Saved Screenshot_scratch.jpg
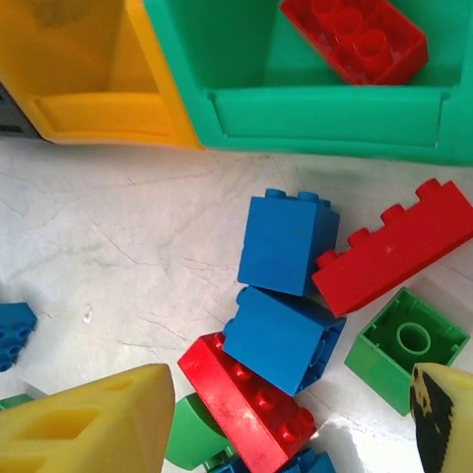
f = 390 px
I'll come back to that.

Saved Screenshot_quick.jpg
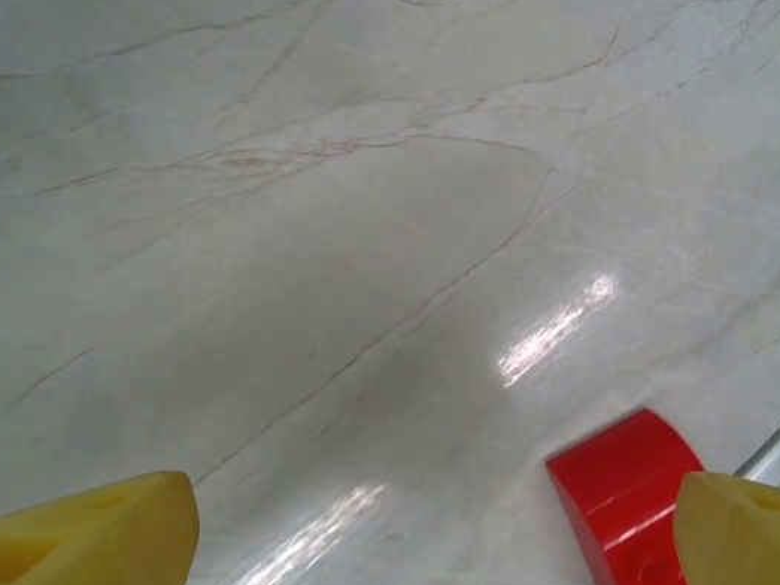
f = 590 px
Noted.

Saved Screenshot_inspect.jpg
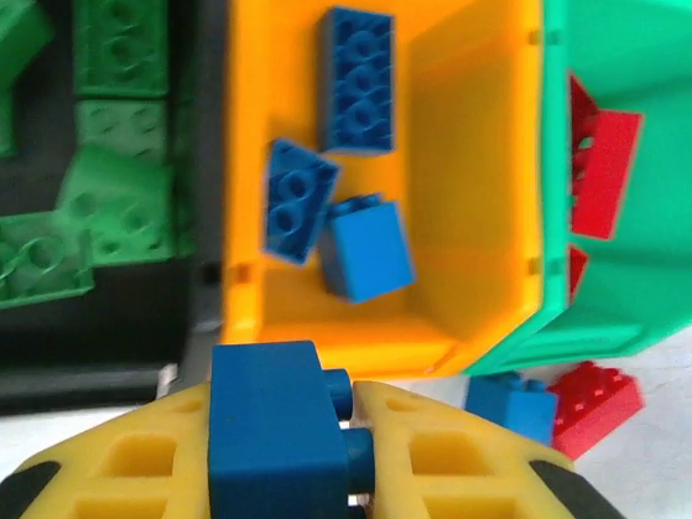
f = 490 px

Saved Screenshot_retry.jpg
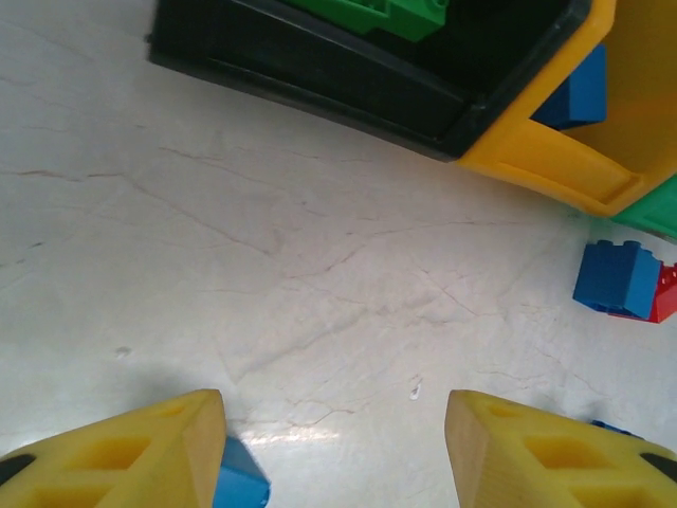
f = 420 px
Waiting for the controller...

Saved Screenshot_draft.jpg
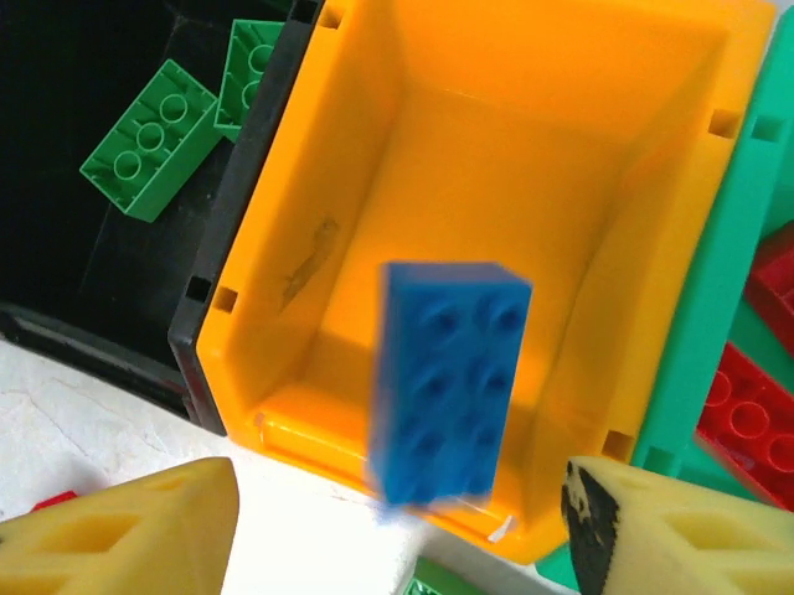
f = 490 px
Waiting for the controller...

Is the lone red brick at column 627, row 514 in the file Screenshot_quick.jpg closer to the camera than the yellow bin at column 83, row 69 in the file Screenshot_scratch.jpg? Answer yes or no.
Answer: yes
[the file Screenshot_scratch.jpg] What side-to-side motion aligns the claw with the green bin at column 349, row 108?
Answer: right by 0.022 m
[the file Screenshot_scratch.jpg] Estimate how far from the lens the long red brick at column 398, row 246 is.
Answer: 0.141 m
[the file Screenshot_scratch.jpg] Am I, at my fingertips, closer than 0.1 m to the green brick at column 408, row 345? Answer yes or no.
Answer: yes
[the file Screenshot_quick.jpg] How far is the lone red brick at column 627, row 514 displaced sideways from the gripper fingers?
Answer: right by 0.044 m
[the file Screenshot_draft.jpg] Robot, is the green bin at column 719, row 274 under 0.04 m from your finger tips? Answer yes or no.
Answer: no
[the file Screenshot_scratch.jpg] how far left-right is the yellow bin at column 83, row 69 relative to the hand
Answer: left by 0.129 m
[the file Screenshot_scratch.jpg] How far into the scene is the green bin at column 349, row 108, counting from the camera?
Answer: 0.142 m
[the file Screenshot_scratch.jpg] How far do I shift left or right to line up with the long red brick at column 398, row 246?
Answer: right by 0.039 m
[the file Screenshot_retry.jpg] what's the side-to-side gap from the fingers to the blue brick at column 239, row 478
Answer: left by 0.031 m
